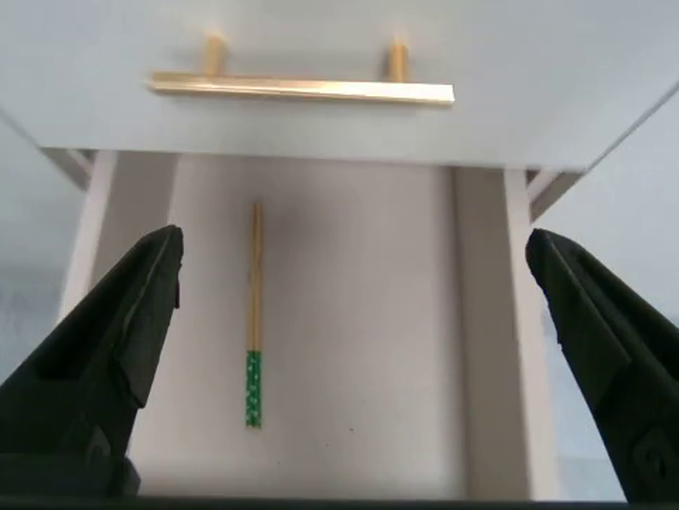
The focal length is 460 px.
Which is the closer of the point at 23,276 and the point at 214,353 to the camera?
the point at 214,353

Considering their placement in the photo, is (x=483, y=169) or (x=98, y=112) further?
(x=483, y=169)

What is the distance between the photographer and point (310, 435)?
0.439m

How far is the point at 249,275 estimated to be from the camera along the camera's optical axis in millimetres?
487

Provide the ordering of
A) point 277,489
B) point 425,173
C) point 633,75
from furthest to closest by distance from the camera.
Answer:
point 425,173 → point 277,489 → point 633,75

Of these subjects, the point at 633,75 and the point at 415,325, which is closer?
the point at 633,75

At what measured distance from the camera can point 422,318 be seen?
488 millimetres

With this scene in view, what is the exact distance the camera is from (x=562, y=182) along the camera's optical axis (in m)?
0.411

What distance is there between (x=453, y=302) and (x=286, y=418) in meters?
0.208

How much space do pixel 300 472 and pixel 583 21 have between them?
40.4 cm

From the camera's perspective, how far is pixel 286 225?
1.676 ft

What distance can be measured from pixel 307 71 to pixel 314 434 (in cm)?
32.6

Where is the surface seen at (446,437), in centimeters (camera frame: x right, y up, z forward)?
(10.2, -17.4, 44.9)

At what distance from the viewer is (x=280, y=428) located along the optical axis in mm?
439

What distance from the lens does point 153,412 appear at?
432 mm

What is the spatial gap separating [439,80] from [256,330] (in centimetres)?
29.8

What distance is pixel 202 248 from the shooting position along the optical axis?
1.617 feet

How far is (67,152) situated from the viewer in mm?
354

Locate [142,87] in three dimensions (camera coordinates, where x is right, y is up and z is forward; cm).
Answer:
(-12.0, 10.2, 27.6)

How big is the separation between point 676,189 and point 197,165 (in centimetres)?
47.8

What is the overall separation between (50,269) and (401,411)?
20.49 inches

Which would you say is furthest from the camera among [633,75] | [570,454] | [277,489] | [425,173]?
[570,454]

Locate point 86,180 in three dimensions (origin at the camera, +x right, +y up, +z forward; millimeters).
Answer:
(-218, 64, 392)
